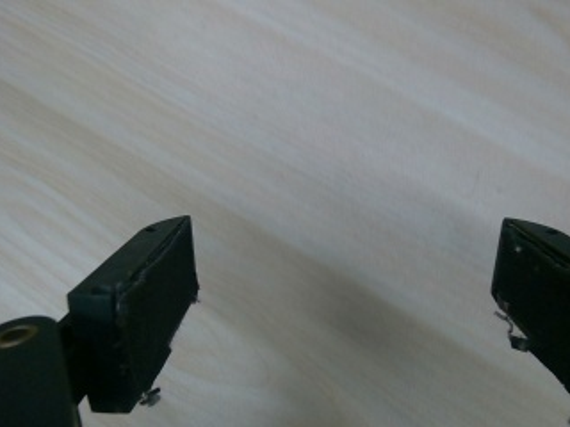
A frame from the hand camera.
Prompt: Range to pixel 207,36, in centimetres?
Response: 17.8 centimetres.

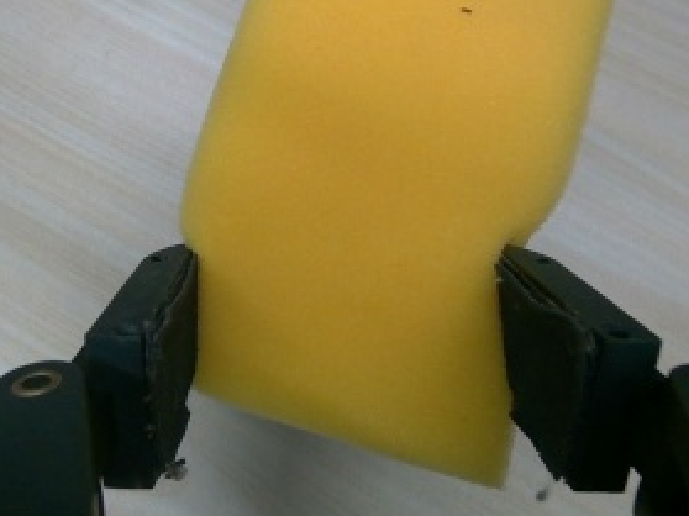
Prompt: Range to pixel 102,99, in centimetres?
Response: 18.7 centimetres.

